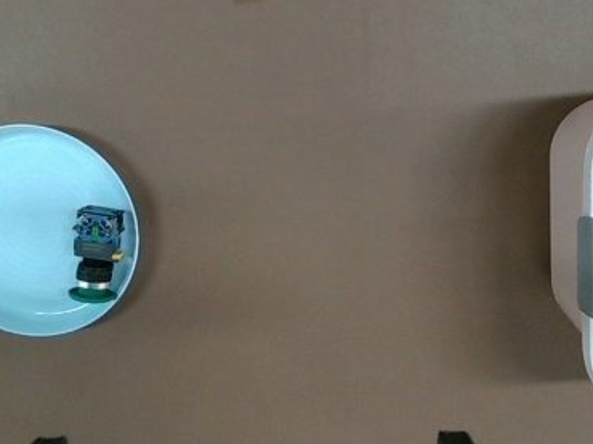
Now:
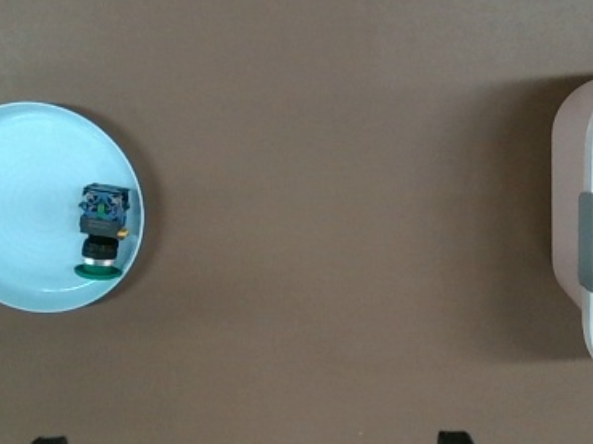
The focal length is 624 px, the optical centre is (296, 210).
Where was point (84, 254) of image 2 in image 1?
[78, 277]
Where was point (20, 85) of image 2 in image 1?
[13, 107]
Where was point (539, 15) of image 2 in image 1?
[536, 35]
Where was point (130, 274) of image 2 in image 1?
[125, 297]
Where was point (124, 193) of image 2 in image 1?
[118, 215]
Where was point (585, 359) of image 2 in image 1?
[585, 383]
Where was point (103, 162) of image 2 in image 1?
[97, 184]
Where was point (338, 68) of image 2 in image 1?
[335, 88]
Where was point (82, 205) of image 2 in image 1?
[76, 228]
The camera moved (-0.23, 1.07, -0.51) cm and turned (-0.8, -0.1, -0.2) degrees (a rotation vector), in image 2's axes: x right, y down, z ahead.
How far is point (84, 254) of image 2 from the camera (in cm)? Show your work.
Match in image 1: (78, 277)
Lens distortion: small
Without the rotation = (78, 277) rotated by (0.8, 0.1, 0.2) degrees = (79, 267)
Parallax in y = 267 − 254 = 13 px
Pixels from centre = 267 − 210 = 57 px
Depth = (focal length × move down − pixels from centre × move ahead) ÷ parallax = (624 × 1.07 − 57 × (-0.51)) ÷ 13 = (667.68 − (-29.07)) ÷ 13 = 696.75 ÷ 13 = 53.6 cm
